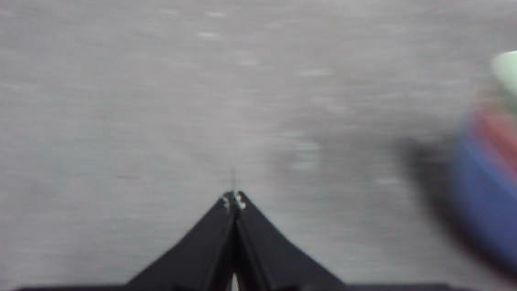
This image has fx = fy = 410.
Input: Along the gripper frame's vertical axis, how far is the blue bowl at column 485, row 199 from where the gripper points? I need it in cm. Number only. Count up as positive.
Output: -6.4
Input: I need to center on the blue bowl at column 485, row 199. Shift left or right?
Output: right
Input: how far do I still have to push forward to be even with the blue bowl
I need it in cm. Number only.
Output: 11.1
